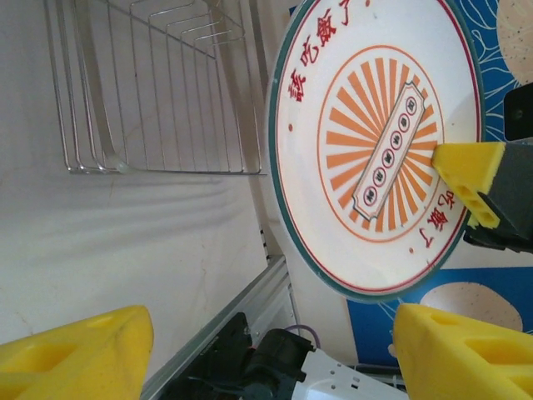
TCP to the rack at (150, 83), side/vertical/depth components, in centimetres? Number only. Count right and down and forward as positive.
-16.5, -2.1, +40.2
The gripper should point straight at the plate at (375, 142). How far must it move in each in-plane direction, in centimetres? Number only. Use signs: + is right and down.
+5.9, -2.1
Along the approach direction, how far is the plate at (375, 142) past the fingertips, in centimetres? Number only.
11.4
